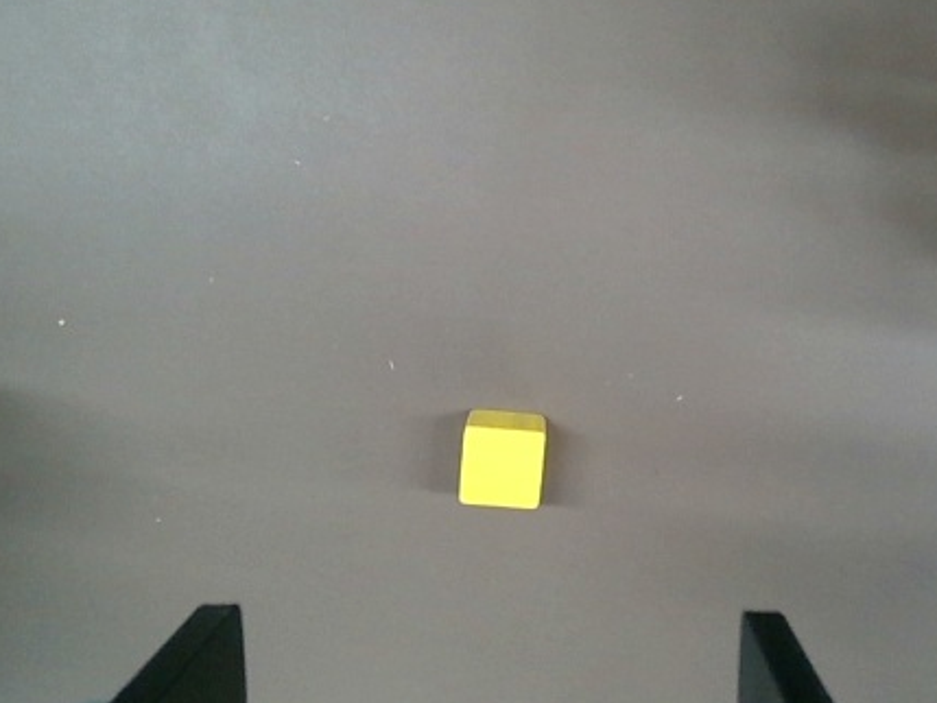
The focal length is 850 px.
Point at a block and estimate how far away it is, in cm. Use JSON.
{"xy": [503, 459], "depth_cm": 51.8}
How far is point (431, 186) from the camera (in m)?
0.545
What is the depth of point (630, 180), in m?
0.544
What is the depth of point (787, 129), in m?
0.539
